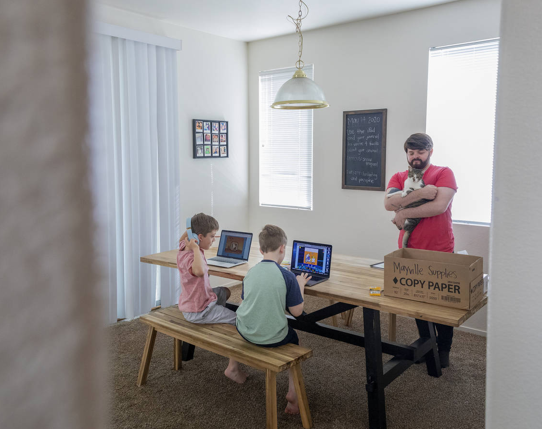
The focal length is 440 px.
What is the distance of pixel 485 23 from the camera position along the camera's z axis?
3.77 metres

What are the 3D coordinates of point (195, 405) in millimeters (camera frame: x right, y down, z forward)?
(-471, 1192, 2783)

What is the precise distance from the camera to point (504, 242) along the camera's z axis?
1172 mm

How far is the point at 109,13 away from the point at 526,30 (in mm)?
3921

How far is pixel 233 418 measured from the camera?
2.63 meters

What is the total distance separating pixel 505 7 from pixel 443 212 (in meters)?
2.04

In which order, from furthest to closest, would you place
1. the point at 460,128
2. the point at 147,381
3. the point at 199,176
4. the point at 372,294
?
the point at 199,176, the point at 460,128, the point at 147,381, the point at 372,294

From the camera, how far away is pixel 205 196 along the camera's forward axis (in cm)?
517

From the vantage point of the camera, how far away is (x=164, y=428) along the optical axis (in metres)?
2.53

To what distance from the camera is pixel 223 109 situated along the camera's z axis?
530cm

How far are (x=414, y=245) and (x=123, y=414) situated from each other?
2.18 metres

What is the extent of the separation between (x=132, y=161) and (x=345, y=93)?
2.32m

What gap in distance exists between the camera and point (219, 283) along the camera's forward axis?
5.51 metres

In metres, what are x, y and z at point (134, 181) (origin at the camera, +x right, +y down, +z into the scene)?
(-1.34, -0.33, 4.31)

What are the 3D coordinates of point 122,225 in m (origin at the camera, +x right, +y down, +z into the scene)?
(-1.43, 0.11, 4.25)

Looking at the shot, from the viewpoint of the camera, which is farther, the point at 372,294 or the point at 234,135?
the point at 234,135

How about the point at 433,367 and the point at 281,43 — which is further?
the point at 281,43

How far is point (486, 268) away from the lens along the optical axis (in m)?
3.69

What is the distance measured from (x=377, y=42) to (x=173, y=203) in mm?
2662

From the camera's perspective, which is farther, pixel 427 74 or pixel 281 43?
pixel 281 43

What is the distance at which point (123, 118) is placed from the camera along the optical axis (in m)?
4.20

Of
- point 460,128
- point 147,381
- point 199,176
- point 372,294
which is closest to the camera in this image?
point 372,294

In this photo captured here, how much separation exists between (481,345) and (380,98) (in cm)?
245
